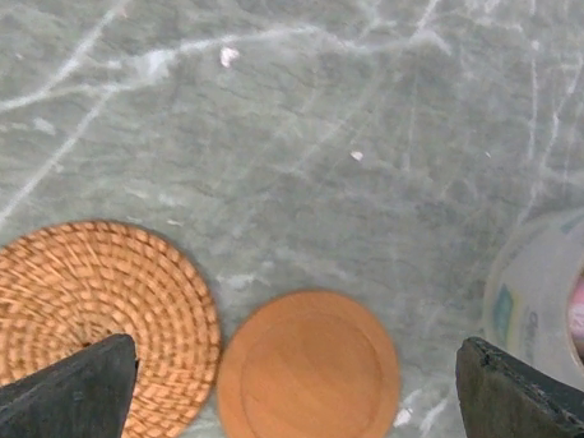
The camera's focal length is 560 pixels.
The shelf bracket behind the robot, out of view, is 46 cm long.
Robot, is the point at 543,293 under 10 in from your finger tips?
yes
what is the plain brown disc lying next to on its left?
the round woven mat
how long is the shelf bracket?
The shelf bracket is 46 cm long.
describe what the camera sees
A grey marbled surface with a round woven mat, a plain round brown disc and part of a whitish translucent object at the right edge, with two dark gripper fingertips at the bottom.
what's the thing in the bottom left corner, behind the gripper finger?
It's a round woven mat that looks like wicker or rattan.
